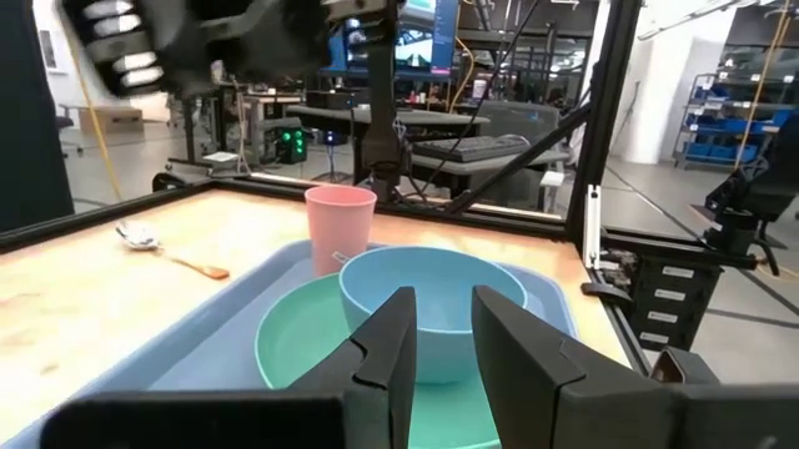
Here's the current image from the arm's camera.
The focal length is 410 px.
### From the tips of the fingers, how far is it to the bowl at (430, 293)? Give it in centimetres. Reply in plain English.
The gap between the jaw tips and the bowl at (430, 293) is about 27.8 centimetres.

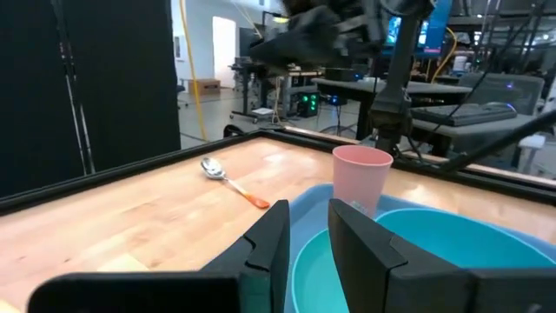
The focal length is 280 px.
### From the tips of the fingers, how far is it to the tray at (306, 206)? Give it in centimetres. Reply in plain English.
The gap between the jaw tips and the tray at (306, 206) is about 34.2 centimetres.

